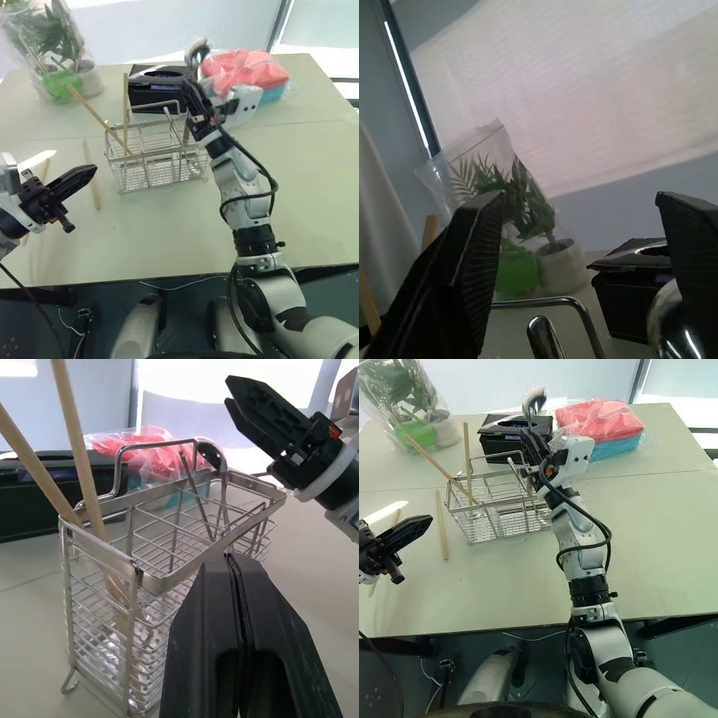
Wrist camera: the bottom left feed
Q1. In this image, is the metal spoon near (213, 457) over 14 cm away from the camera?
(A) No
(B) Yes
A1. (B) Yes

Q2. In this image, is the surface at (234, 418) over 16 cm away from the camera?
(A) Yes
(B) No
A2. (A) Yes

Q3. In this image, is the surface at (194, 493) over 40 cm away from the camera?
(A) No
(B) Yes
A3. (A) No

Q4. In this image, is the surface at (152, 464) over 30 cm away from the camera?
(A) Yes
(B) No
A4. (A) Yes

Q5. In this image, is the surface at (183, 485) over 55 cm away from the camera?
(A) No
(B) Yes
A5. (A) No

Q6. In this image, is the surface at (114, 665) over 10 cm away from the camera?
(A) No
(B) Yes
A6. (B) Yes

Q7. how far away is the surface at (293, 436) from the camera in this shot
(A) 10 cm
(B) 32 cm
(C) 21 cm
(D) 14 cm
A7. (C) 21 cm

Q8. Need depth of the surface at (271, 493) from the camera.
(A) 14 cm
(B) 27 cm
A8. (B) 27 cm

